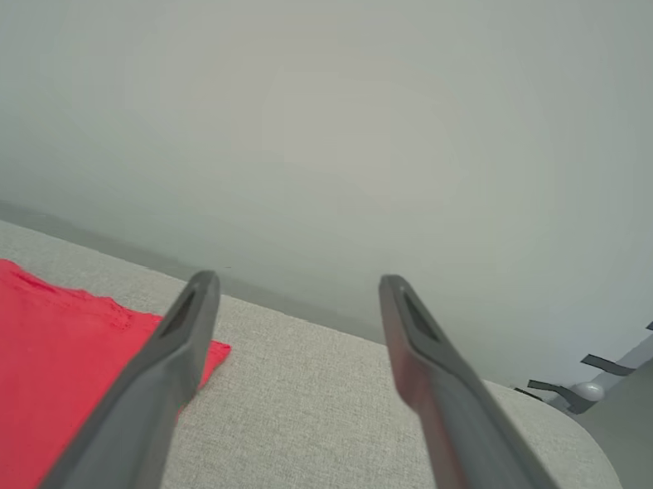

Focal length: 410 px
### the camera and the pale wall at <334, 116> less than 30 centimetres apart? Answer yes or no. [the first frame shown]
no

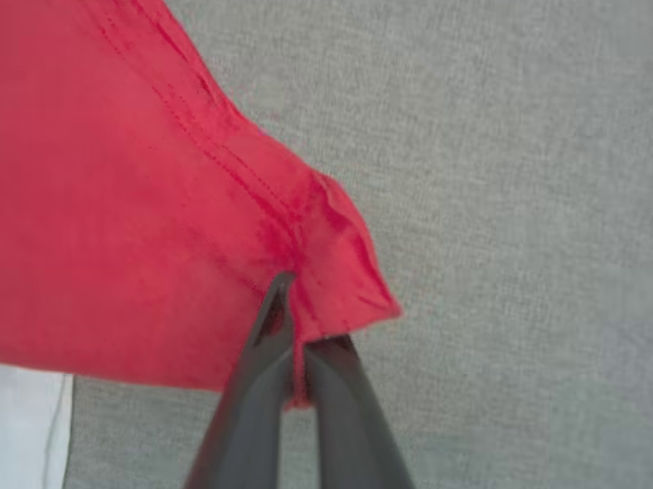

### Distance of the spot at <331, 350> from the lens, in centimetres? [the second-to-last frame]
39.8 centimetres

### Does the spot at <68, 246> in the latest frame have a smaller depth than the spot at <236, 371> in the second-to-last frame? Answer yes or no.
yes

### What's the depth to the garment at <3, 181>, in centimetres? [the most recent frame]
12.8 centimetres

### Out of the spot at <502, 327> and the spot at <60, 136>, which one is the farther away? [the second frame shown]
the spot at <502, 327>

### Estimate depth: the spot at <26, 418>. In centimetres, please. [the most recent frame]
13.1 centimetres

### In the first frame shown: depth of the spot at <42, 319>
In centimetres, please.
32.2 centimetres

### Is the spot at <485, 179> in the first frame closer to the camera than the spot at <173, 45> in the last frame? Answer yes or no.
no

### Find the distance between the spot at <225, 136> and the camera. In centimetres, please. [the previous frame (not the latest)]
49.4 centimetres

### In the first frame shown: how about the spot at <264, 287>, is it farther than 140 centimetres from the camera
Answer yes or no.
no

